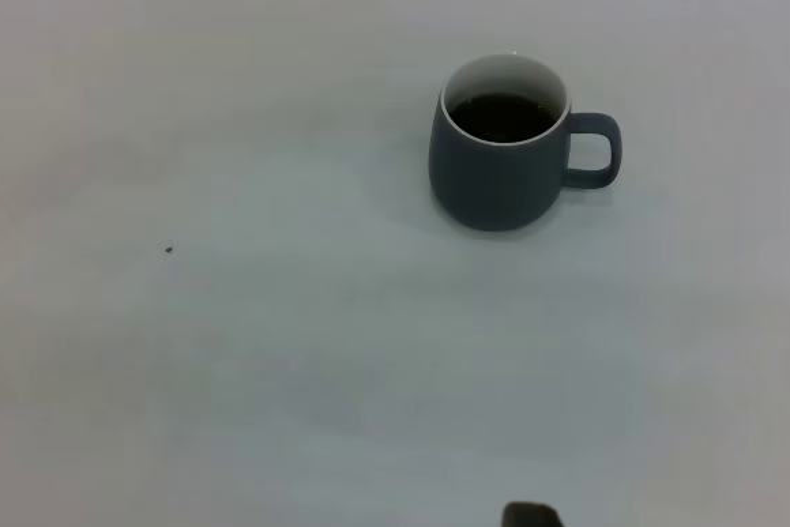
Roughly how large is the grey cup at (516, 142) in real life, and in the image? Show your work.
Real size ≈ 10.9 cm
Edge pixels: (476, 61), (548, 207)
Size in the image = √((548 - 476)² + (207 - 61)²) = 163 px
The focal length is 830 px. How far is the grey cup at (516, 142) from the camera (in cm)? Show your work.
Depth = focal length · real size / size in the image = 830 · 10.9 / 163 = 55.5 cm
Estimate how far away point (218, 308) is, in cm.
55.9
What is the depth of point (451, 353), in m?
0.54
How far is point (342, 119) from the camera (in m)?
0.64
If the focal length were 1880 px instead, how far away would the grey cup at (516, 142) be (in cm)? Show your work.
Depth = focal length · real size / size in the image = 1880 · 10.9 / 163 = 125.7 cm
